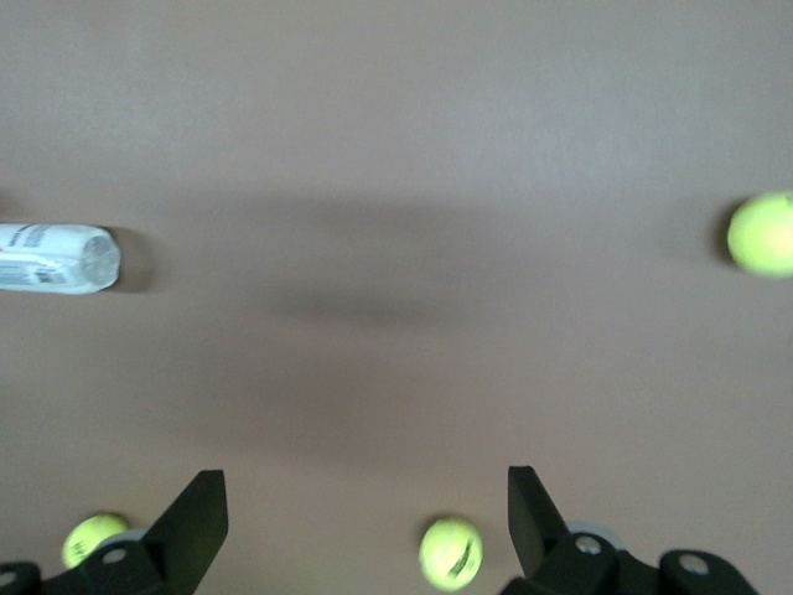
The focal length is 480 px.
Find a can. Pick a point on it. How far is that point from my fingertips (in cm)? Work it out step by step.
Where the fingertips would meet: at (368, 474), depth ≈ 16.4 cm
Can: at (55, 259), depth ≈ 47.1 cm
Ahead = object depth − fingertip depth = 47.1 − 16.4 = 30.7 cm
Right of the fingertips ≈ -33.1 cm
Down from the fingertips ≈ -9.9 cm
Distance = √(ahead² + right² + down²) = √(30.7² + (-33.1)² + (-9.9)²) = 46.2 cm
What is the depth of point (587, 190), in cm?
44.4
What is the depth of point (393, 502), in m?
0.569
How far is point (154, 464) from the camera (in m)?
0.609
